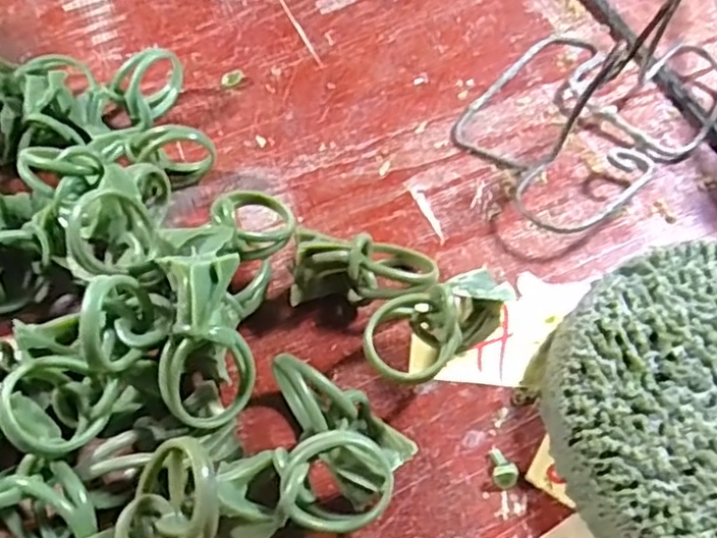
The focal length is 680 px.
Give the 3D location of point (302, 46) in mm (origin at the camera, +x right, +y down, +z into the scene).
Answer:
(-24, -95, 291)

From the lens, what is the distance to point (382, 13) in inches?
11.88

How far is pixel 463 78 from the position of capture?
0.28 meters

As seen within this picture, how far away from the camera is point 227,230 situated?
7.72 inches

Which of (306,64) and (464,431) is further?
(306,64)

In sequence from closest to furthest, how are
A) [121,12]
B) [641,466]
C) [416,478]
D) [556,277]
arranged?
[641,466]
[416,478]
[556,277]
[121,12]

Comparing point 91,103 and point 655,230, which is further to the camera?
point 91,103

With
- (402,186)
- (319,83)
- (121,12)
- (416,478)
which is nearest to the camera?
(416,478)

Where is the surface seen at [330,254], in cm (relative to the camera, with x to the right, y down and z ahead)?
(-0.9, -0.4, 20.7)

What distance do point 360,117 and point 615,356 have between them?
0.14 meters

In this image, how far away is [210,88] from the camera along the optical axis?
0.28 meters

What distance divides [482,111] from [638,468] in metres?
0.15

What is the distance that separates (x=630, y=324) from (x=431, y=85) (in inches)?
5.24

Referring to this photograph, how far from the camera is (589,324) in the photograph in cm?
19.1

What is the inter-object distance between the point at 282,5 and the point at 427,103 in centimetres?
8.8

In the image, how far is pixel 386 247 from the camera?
0.23 meters

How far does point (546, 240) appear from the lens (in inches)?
9.23

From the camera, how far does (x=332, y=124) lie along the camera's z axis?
0.27 m

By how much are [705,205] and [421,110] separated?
0.359ft

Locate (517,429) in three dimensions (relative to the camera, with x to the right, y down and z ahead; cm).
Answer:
(4.6, 4.7, 19.9)

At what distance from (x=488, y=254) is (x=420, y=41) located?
11.1 centimetres

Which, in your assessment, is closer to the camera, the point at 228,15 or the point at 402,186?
the point at 402,186

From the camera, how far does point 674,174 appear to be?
0.811ft
